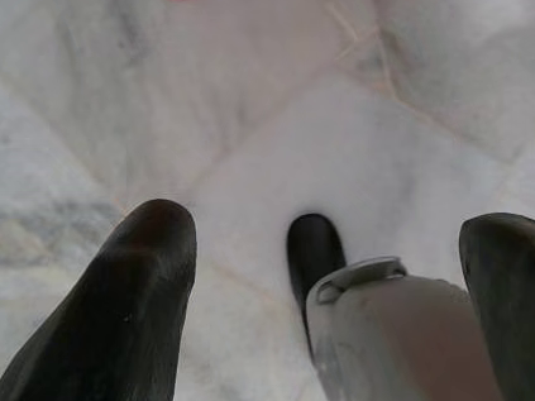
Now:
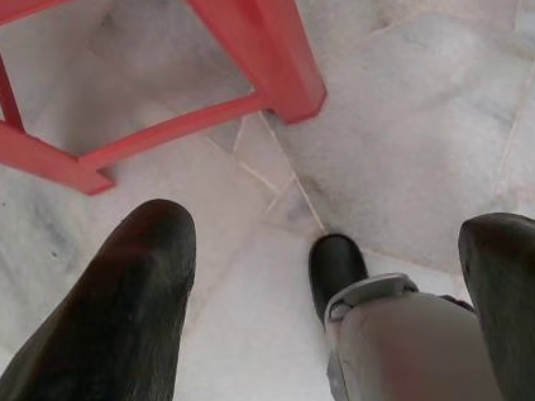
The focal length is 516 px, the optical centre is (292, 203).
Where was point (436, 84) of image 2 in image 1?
out of view
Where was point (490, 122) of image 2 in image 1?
out of view
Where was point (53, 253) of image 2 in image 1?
[121, 44]
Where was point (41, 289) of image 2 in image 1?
[99, 75]
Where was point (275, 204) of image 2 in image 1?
[349, 49]
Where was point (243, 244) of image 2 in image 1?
[308, 80]
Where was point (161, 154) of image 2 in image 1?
out of view
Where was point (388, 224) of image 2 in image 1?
[455, 97]
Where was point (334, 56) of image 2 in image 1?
out of view
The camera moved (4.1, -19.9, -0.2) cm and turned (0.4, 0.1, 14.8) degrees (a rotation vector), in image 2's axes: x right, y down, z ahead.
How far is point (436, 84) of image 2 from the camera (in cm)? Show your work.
Match in image 1: out of view, so can't triangulate
Depth by eye ≈ 63.6 cm
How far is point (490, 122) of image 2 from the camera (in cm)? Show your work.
Match in image 1: out of view, so can't triangulate
Depth by eye ≈ 63.3 cm
